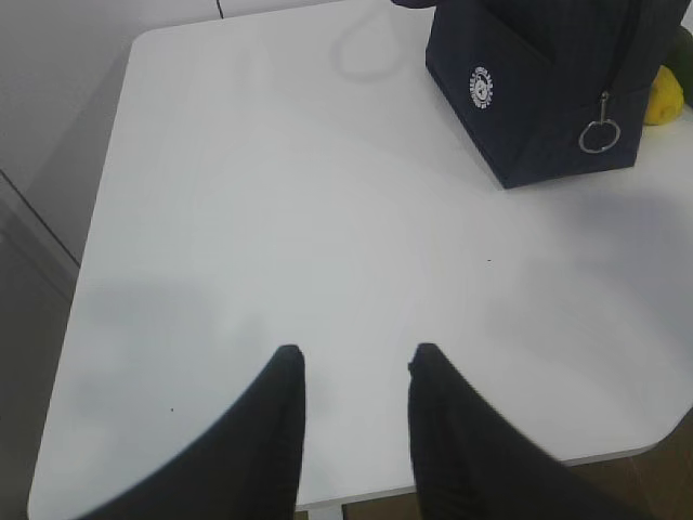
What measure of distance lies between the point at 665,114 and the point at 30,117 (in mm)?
657

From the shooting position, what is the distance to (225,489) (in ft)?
0.22

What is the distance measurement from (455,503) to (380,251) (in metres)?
0.31

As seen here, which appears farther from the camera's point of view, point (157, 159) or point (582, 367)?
point (157, 159)

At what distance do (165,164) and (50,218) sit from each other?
391 mm

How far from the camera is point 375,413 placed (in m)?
0.31

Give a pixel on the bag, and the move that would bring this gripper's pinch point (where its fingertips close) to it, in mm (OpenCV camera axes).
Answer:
(541, 87), offset (125, -137, 232)

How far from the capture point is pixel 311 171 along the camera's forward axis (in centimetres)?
44.0

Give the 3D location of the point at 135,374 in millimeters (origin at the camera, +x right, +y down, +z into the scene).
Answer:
(-133, 83, 339)

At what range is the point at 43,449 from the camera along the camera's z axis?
0.31 m

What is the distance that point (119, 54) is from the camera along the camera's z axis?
60.2 cm

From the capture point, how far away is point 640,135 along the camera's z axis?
393 mm

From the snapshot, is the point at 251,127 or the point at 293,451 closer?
the point at 293,451

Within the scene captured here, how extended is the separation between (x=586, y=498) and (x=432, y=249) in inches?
12.49

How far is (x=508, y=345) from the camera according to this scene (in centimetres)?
33.0

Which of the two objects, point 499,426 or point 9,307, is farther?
point 9,307

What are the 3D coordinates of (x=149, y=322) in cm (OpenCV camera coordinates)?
(-13.3, 5.4, 36.2)

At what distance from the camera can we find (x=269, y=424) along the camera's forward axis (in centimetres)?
8.4
